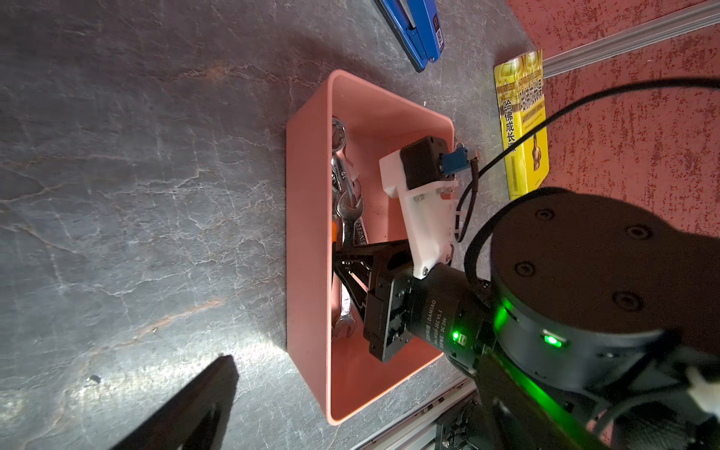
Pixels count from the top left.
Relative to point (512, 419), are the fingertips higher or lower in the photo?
Higher
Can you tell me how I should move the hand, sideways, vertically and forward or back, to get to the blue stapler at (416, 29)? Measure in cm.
Right: 7.4 cm / up: 14.8 cm / forward: 32.0 cm
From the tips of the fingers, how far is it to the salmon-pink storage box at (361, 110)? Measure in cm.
19.2 cm
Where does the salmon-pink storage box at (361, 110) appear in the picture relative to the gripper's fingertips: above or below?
Above
